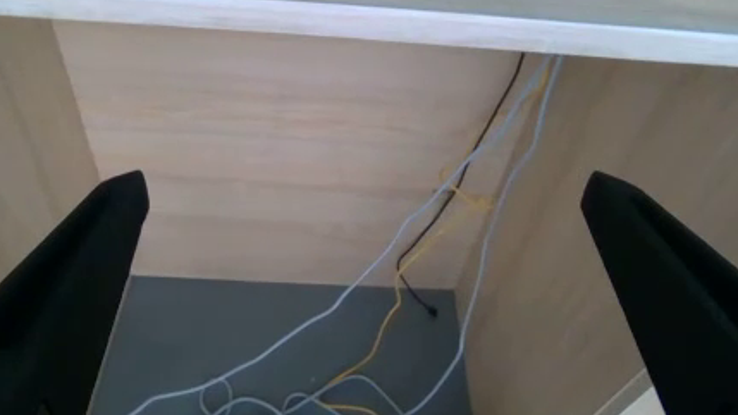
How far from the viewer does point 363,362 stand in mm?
1200

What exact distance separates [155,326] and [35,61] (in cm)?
62.1

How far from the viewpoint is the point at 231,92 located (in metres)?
0.916

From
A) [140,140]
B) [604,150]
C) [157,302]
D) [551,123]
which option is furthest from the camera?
[157,302]

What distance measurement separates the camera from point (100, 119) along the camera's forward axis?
0.941 metres

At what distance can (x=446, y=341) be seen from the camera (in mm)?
1252

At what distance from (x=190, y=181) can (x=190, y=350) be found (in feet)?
1.200

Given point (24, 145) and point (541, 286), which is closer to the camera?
point (24, 145)

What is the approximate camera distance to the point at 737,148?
1.730 ft

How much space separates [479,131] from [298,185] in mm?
339

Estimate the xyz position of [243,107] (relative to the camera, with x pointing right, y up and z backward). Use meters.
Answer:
(-0.206, 0.162, -0.940)

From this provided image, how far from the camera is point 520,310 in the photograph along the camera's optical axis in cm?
95.7

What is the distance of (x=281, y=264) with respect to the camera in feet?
4.092

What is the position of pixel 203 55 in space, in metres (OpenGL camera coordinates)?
(-0.250, 0.229, -0.865)

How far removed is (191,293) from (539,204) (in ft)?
2.504

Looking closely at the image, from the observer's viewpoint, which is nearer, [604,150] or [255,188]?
[604,150]

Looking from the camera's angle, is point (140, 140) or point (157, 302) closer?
point (140, 140)

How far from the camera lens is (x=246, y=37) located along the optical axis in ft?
2.783

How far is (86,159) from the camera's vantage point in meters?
0.971

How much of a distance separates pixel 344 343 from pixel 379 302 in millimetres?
128

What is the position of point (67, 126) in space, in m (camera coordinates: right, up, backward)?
(-0.480, 0.128, -0.893)

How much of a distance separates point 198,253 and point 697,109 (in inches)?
37.34

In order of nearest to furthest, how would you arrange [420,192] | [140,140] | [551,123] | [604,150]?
[604,150] → [551,123] → [140,140] → [420,192]
